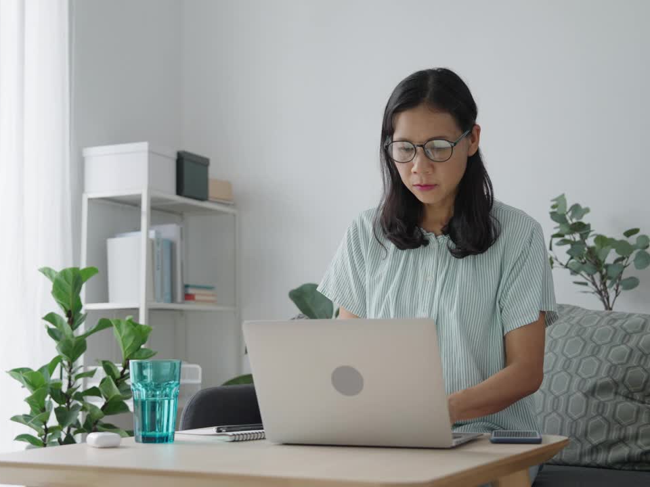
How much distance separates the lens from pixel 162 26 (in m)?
3.53

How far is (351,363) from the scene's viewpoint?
106 centimetres

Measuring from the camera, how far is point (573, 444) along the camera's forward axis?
78.5 inches

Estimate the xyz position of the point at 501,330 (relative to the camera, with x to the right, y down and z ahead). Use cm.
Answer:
(32, 16, 154)

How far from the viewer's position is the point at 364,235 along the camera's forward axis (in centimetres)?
166

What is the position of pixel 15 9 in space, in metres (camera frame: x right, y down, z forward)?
(-0.99, -0.75, 2.70)

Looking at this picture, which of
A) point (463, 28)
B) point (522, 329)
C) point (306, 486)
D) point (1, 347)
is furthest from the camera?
point (463, 28)

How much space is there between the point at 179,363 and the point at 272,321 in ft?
0.62

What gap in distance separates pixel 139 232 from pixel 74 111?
1.66ft

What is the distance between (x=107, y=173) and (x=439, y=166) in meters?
1.81

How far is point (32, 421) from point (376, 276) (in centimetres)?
115

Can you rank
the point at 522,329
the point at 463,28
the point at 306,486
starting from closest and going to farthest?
the point at 306,486
the point at 522,329
the point at 463,28

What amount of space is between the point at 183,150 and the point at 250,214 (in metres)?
0.37

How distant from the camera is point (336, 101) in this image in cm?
330

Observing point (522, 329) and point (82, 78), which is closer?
point (522, 329)

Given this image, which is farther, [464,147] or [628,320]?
[628,320]

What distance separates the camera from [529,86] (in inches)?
117

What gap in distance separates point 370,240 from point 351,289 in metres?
0.10

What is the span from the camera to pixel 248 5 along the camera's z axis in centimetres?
351

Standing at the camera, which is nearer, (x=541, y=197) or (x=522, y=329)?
(x=522, y=329)

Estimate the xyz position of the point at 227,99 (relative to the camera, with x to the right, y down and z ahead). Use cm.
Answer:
(-40, -60, 351)

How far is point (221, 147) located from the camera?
350 cm

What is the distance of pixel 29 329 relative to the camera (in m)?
2.65
